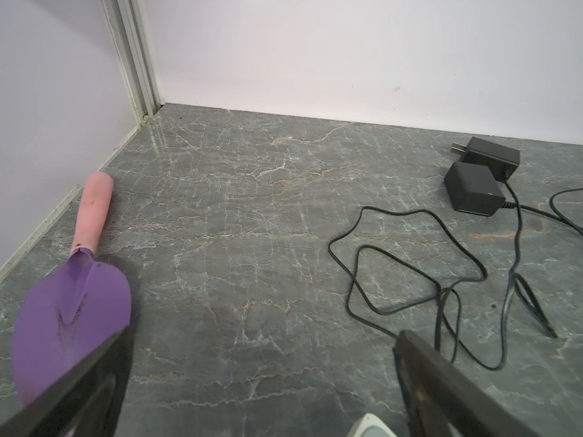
The trowel seen at (70, 317) lies roughly 5.8 in from the fingertips.
